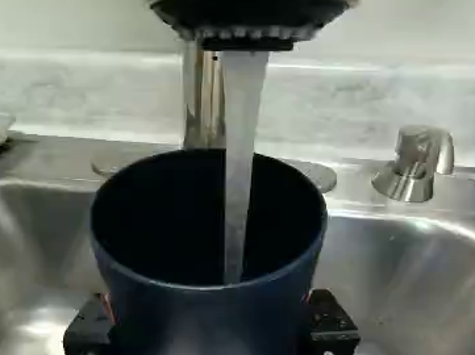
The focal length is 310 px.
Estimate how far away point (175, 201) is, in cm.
13.3
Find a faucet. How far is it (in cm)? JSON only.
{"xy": [424, 146], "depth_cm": 26.3}
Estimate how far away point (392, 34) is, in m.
0.33
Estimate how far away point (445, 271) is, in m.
0.28
